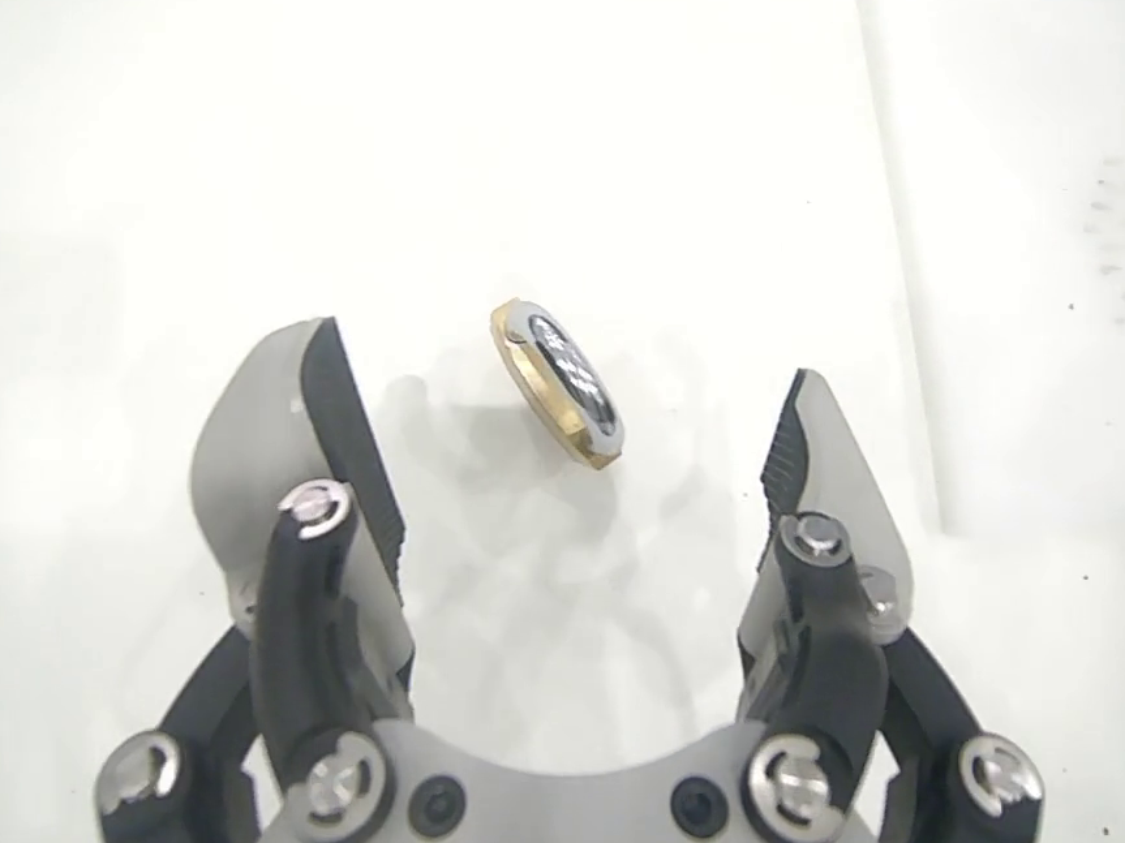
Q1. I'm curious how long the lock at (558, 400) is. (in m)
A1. ~0.045 m.

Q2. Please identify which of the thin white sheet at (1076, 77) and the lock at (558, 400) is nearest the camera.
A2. The lock.

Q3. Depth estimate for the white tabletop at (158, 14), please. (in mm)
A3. ~169 mm.

